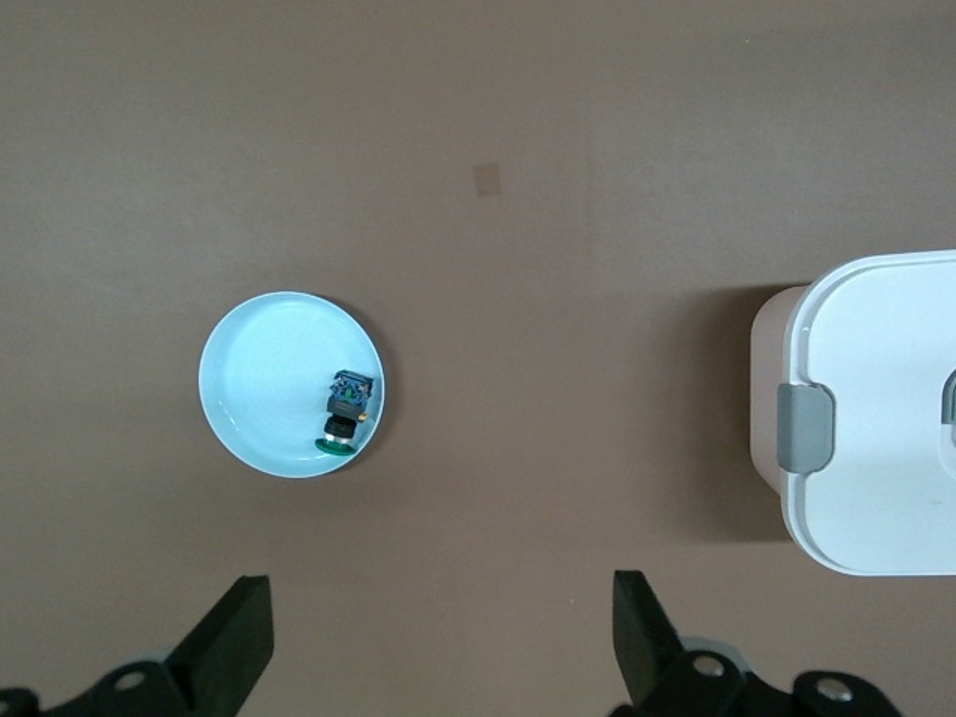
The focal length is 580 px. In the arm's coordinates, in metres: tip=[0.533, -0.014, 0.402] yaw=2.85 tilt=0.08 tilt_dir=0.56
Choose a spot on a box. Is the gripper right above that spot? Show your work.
Box: pixel (874, 420)
Spot straight below the gripper: (494, 365)
Offset right in the image ≈ 0.274 m
Offset up in the image ≈ -0.019 m
Image right, in the arm's axes = (cos(yaw), sin(yaw)) = (cos(2.85), sin(2.85)) = (-0.958, 0.287)
Image up, in the arm's axes = (-sin(yaw), cos(yaw)) = (-0.287, -0.958)
Move = offset right × image right + offset up × image up = 0.274 × (-0.958, 0.287) + (-0.019) × (-0.287, -0.958) = (-0.257, 0.097) m
Goal = tip + move = (0.533, -0.014) + (-0.257, 0.097) = (0.276, 0.083) m
Length of the move = √((-0.257)² + 0.097²) = 0.275 m
Lined up (within 0.02 m)? 0.275 ≥ 0.02, so no
